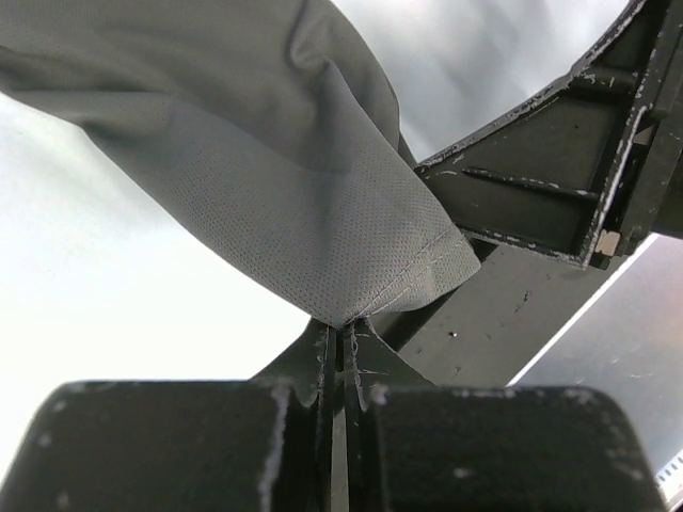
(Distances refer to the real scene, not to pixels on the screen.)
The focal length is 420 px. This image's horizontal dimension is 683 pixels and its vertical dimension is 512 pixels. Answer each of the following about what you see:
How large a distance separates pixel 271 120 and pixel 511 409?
203 mm

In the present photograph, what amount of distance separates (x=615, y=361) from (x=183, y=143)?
1.466ft

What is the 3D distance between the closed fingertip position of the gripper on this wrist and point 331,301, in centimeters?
3.1

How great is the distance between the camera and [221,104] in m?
0.208

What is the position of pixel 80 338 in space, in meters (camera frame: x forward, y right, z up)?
(0.251, -0.161, -0.048)

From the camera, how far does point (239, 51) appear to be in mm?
207

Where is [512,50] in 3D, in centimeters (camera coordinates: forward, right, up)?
(26.8, 10.9, 13.6)

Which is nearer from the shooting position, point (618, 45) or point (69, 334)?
point (618, 45)

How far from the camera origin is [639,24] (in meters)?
0.134

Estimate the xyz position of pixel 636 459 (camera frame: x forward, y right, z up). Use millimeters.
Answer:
(31, 22, -15)

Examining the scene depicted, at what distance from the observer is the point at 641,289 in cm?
39.1

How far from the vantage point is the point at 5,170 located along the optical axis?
0.209m

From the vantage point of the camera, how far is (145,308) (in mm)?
257

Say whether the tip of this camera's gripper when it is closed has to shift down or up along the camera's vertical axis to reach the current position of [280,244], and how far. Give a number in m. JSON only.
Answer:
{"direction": "up", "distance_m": 0.022}

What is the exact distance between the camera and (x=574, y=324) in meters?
0.378

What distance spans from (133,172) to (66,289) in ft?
0.349

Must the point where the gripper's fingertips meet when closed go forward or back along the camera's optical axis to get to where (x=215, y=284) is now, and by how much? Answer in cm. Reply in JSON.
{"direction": "forward", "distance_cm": 11.6}

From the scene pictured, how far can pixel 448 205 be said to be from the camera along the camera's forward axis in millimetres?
168

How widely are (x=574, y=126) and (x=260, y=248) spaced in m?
0.118

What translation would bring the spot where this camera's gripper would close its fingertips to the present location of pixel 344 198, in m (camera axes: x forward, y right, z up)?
(-0.013, 0.002, 0.037)

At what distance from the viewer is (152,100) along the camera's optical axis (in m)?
0.196

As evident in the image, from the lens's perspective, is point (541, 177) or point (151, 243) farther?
point (151, 243)

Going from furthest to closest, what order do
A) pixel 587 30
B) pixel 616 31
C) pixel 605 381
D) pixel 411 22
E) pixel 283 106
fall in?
pixel 605 381 → pixel 587 30 → pixel 411 22 → pixel 283 106 → pixel 616 31

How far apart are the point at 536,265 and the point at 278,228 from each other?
269mm

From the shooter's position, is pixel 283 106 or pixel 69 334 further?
pixel 69 334

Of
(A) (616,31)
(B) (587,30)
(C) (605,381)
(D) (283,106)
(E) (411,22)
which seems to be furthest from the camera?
(C) (605,381)

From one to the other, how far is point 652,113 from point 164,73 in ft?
0.662
